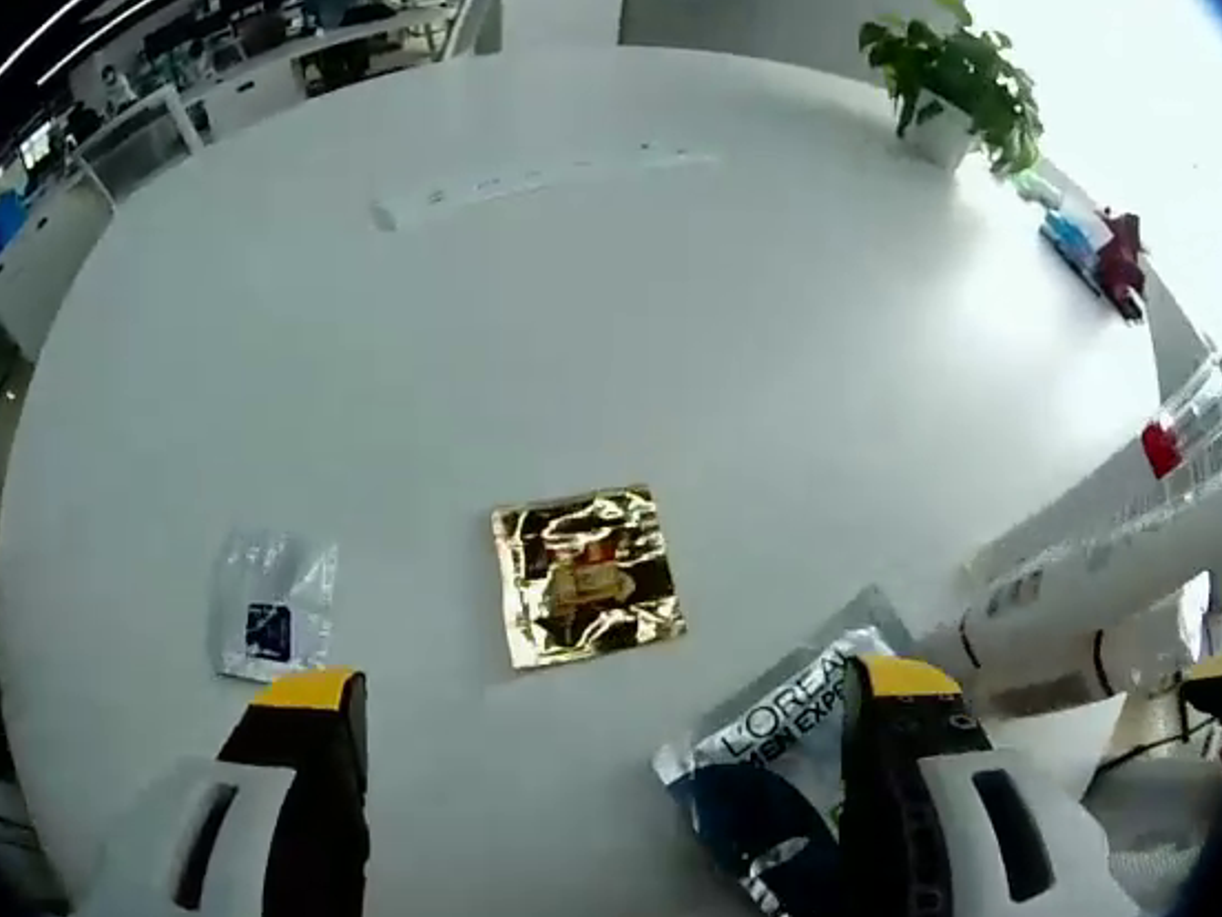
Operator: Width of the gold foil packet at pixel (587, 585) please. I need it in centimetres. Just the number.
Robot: 6.2
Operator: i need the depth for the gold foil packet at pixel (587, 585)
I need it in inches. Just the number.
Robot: 6.6
